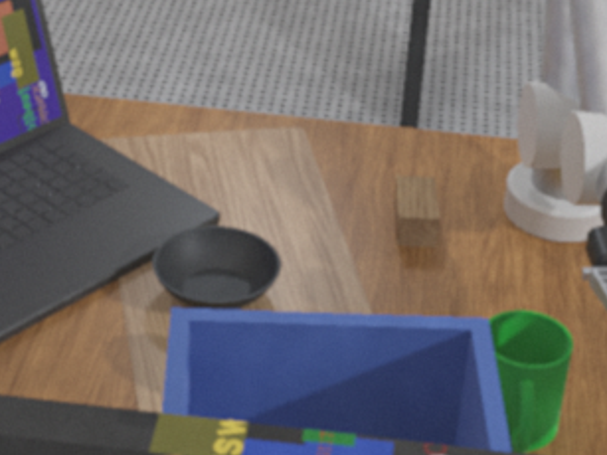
the spot at pixel (542, 107) depth estimate - 1.38m
depth of the block @ (416, 210) - 1.41m
the block @ (416, 210) distance from the bowl @ (216, 268) - 0.19m
point-to-point distance the spot at pixel (218, 121)–the mug @ (524, 384) - 0.55m
the mug @ (524, 384) vs the bowl @ (216, 268) closest - the mug
depth at the spot at pixel (125, 196) - 1.44m
the spot at pixel (196, 159) ↔ the spot at pixel (420, 204) distance - 0.24m
lens-to-spot at pixel (196, 159) distance - 1.52m
